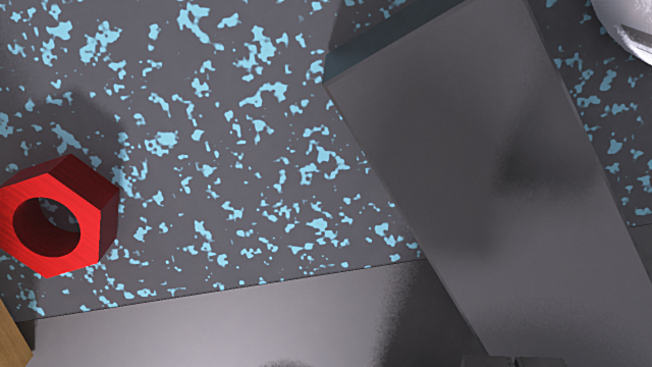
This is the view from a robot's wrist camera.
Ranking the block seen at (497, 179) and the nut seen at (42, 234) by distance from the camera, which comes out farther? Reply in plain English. Farther: the nut
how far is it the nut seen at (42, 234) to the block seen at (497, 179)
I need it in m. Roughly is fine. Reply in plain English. roughly 0.14 meters
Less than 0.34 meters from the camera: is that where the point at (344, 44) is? Yes
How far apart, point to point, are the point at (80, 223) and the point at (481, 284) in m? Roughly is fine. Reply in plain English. Just about 0.12 meters.
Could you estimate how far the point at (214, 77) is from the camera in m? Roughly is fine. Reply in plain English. 0.18 meters.
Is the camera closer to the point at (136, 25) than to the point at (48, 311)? Yes
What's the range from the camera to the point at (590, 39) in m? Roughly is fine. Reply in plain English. The point at (590, 39) sits about 0.17 meters away.
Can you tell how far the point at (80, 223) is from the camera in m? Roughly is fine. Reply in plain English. 0.18 meters.
